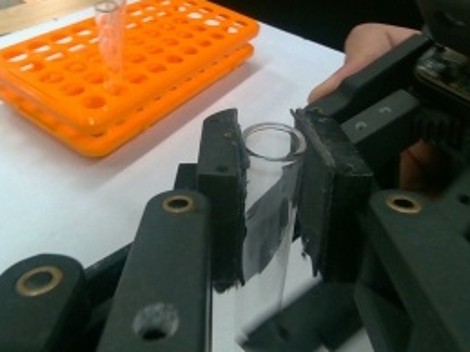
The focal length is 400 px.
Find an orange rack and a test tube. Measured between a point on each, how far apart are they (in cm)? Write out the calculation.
Orange rack: at (187, 37), depth ≈ 38.8 cm
Test tube: at (106, 37), depth ≈ 25.9 cm
Offset in the image plane ≈ 5.3 cm
Depth offset = 38.8 - 25.9 = 12.9 cm
Total distance = √(offset in the image plane² + depth offset²) = √(5.3² + 12.9²) = 13.9 cm
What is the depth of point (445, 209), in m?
0.106
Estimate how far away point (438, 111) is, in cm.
12.8
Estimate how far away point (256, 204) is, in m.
0.092
